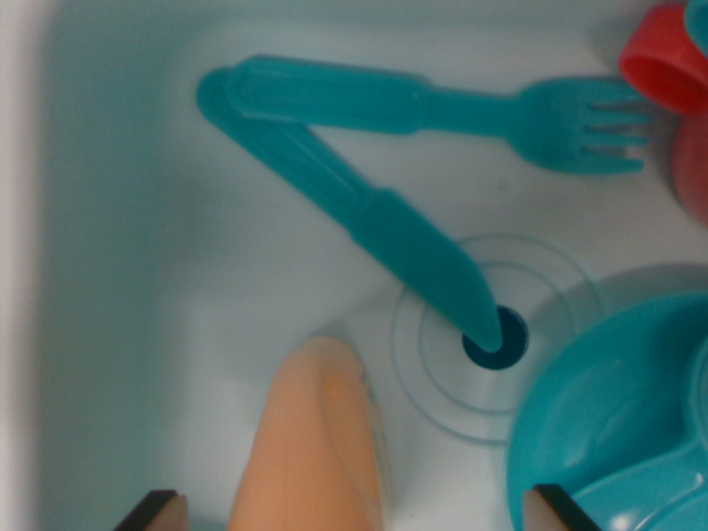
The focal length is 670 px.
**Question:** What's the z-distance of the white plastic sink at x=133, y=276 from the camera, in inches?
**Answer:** 7

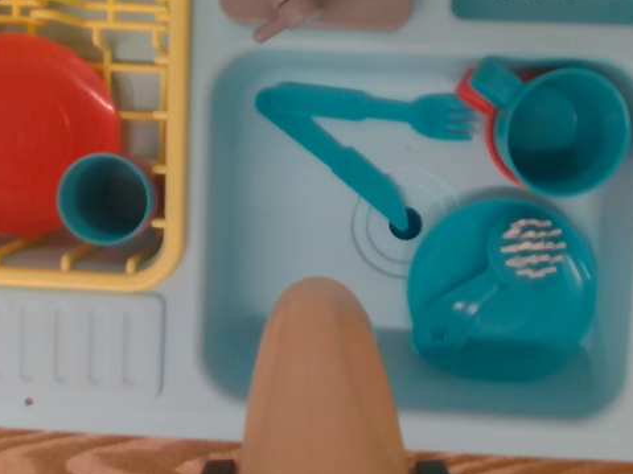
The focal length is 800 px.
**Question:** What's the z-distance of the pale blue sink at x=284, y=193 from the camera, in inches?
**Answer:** 17

